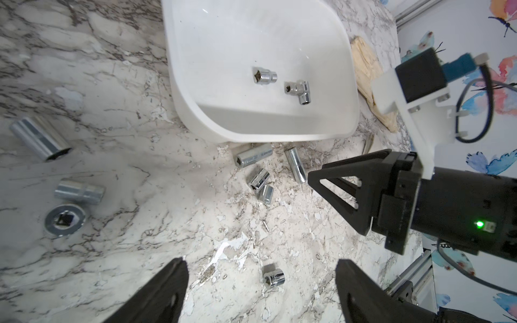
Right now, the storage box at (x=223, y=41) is 22.5 cm from the gripper tips.
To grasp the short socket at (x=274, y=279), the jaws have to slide right.
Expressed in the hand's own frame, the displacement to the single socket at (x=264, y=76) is 0.5 cm to the right, 7.8 cm up and 19.3 cm forward.
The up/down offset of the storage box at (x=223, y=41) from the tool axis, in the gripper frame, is 11.3 cm up.
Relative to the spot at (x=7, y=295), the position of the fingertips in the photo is higher.
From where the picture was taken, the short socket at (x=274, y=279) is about 21.2 cm away.
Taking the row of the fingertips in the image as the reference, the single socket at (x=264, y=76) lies above it.
